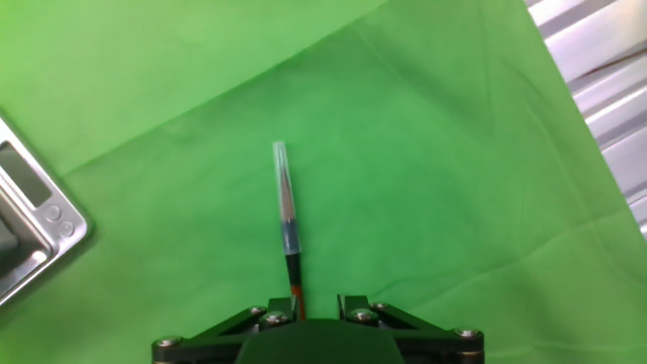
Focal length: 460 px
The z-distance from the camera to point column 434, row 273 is 29.2 centimetres.
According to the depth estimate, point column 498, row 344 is 29.4 centimetres from the camera.
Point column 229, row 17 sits 28.4 centimetres from the camera.
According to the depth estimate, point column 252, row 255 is 29.0 centimetres from the camera.
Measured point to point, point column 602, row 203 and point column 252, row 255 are 22.4 centimetres apart.
